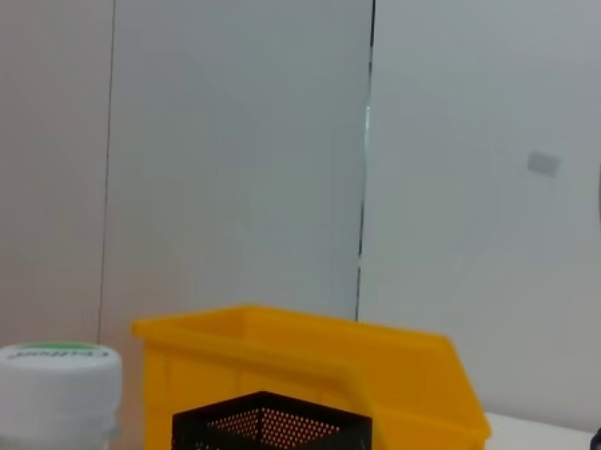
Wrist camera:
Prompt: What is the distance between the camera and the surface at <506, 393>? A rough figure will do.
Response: Roughly 0.87 metres.

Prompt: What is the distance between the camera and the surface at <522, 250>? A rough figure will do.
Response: Roughly 0.86 metres.

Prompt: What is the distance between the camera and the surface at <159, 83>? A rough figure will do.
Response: Roughly 0.65 metres.

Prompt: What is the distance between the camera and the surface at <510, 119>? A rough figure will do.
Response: Roughly 0.86 metres.

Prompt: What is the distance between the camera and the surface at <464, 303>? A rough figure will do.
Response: Roughly 0.89 metres.

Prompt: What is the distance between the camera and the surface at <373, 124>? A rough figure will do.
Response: Roughly 0.94 metres.

